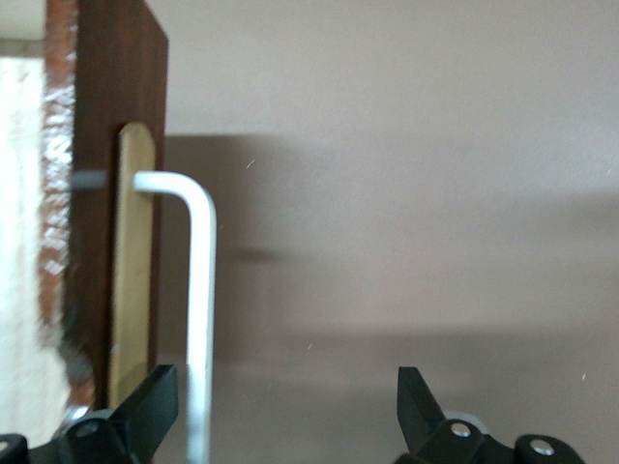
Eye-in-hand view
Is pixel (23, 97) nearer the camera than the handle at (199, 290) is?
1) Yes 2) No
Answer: 2
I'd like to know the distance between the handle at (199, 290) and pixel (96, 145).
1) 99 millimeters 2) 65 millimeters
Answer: 2
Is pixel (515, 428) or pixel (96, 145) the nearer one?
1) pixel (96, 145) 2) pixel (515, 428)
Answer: 1
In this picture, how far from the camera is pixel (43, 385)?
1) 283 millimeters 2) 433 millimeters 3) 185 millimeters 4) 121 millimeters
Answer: 3
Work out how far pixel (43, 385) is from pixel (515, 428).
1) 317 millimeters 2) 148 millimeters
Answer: 1
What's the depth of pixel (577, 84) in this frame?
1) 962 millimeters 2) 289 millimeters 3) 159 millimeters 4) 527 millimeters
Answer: 2
